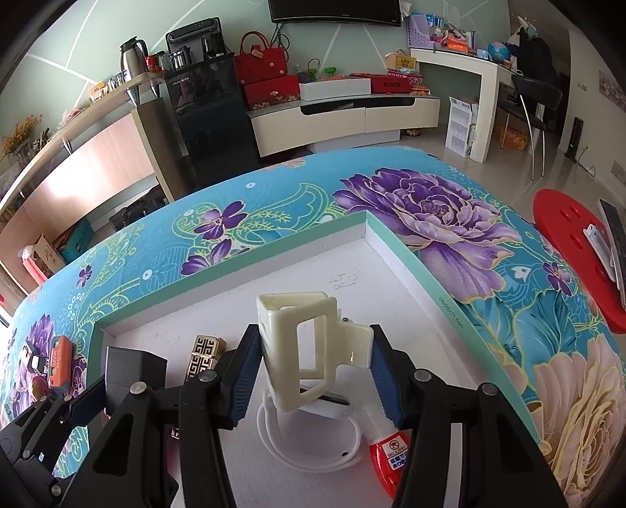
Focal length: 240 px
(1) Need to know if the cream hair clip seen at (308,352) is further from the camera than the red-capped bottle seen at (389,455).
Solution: yes
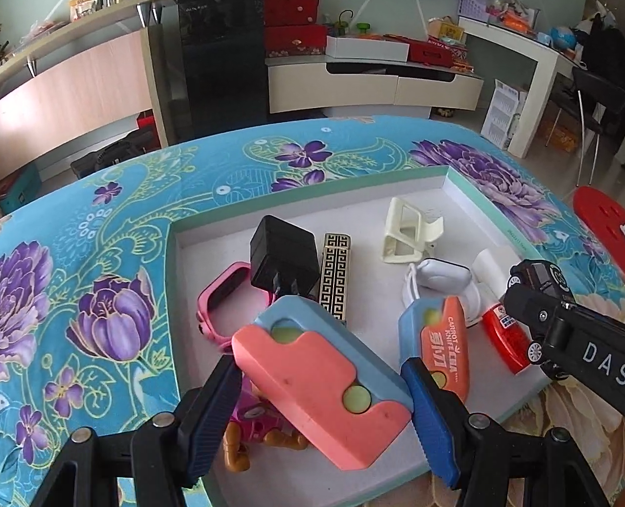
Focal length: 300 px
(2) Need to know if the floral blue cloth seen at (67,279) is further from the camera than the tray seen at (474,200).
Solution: no
